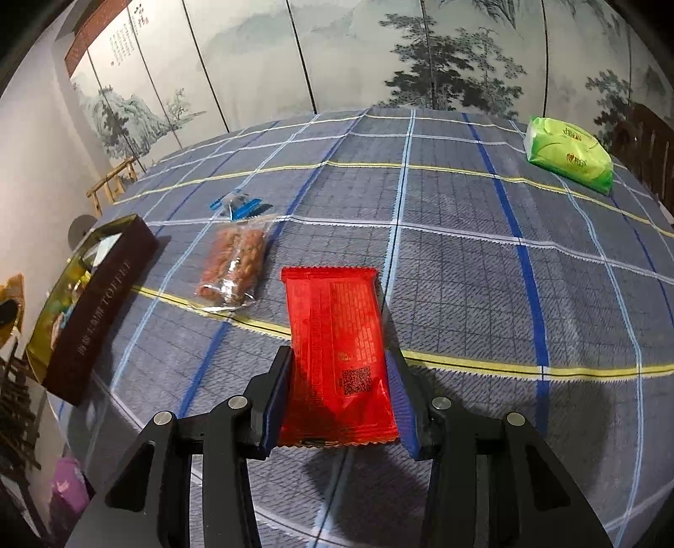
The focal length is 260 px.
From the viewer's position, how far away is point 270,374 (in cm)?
9.1

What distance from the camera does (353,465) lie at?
4.13 inches

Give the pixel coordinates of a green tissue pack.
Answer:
[567,154]

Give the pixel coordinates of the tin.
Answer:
(97, 295)

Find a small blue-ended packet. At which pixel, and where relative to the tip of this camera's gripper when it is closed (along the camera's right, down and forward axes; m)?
(238, 205), offset (-0.106, -0.121, 0.120)

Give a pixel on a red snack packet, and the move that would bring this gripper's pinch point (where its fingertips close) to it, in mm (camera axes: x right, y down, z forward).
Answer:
(337, 346), offset (-2, -9, -12)

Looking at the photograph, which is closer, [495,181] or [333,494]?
[333,494]

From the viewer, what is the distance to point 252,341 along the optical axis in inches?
6.31

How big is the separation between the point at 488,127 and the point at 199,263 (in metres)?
0.48

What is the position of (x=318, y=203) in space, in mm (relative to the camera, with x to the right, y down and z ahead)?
(-20, -80, 244)

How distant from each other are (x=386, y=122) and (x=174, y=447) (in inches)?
18.93

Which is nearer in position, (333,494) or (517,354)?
(333,494)

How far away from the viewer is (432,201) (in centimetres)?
21.7

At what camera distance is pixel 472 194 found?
0.22m

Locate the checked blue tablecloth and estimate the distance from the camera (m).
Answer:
(464,253), 0.173 m

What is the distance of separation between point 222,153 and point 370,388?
1.724 ft

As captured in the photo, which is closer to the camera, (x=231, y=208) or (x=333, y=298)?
(x=333, y=298)

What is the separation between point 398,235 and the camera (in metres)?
0.20

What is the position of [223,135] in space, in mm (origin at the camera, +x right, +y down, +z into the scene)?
(-315, -408, 573)

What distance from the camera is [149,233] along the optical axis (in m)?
0.25

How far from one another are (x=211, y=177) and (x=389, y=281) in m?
0.36

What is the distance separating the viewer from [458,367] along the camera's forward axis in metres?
0.12
